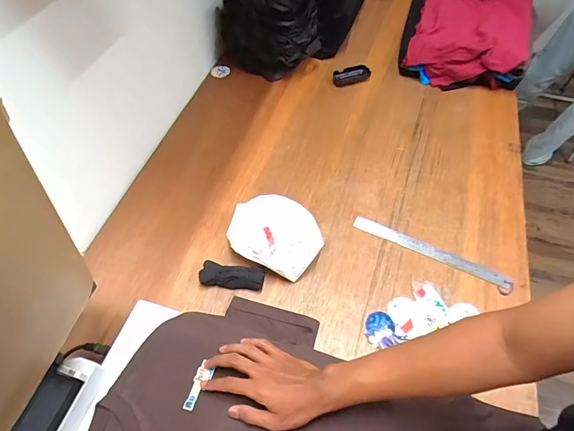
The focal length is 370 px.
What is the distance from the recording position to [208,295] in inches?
29.20

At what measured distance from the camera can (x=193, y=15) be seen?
38.90 inches

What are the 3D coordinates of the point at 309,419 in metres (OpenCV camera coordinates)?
(0.029, 0.270, 0.495)

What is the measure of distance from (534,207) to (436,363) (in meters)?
1.805

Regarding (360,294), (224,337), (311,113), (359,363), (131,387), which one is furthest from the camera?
(311,113)

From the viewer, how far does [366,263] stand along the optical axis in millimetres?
775

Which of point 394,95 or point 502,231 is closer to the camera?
point 502,231

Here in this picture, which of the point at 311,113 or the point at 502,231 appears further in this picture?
the point at 311,113

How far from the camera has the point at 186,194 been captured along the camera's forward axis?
895 millimetres

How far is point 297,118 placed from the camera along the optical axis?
3.383ft

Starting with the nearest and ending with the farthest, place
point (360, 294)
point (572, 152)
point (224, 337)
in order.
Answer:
1. point (224, 337)
2. point (360, 294)
3. point (572, 152)

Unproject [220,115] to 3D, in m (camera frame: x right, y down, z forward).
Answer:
(-0.183, -0.277, 1.031)

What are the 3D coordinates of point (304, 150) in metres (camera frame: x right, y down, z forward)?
(0.045, -0.169, 0.974)

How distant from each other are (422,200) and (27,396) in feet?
2.657

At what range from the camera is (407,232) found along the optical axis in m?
0.818

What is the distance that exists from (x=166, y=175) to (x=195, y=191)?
0.096 meters

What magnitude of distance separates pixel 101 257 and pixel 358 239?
55.1 cm

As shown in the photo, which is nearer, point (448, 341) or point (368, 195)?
point (448, 341)

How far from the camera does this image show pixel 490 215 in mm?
841

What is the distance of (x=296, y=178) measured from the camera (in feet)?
2.962

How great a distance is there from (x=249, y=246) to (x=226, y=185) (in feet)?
0.639

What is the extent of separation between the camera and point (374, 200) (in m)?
0.872

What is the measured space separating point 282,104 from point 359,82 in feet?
0.786
